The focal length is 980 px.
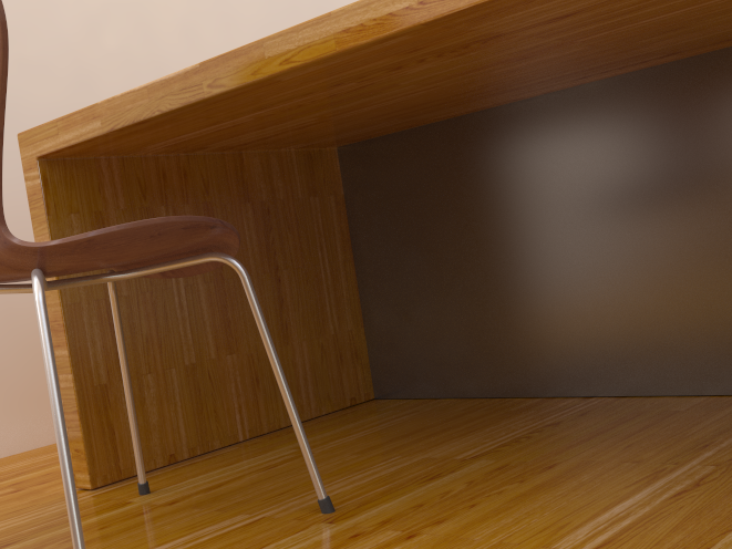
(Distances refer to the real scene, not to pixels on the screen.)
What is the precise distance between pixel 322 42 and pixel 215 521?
2.09 ft

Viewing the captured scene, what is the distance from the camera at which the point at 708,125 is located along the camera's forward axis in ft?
5.27

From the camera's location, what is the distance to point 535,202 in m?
1.83

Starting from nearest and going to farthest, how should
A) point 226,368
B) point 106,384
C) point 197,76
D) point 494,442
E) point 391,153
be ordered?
point 197,76, point 494,442, point 106,384, point 226,368, point 391,153

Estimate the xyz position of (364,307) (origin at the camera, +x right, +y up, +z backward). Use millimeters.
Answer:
(-3, -72, -2142)

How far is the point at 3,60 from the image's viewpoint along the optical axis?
1014mm

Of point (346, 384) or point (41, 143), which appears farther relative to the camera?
point (346, 384)

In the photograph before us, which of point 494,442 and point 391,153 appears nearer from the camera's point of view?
point 494,442

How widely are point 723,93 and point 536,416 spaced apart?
610mm

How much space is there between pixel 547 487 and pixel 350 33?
604mm

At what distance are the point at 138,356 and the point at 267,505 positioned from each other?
1.57ft

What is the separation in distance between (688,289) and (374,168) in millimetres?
714

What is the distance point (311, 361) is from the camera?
6.63 feet

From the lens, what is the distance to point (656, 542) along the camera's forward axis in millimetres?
970

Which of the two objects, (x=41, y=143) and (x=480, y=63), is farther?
(x=41, y=143)

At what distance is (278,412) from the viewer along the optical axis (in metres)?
1.94

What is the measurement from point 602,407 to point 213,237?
0.80 metres

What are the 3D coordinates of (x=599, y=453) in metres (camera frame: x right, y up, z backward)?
(0.33, -0.25, -1.37)

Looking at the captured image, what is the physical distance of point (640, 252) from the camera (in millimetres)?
1706

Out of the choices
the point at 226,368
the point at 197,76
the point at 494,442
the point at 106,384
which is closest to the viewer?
the point at 197,76

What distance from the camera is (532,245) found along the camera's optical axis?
1.85 m

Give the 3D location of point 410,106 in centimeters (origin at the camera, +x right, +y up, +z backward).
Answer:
(8, 29, -169)

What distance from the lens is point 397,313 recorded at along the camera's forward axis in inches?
82.0
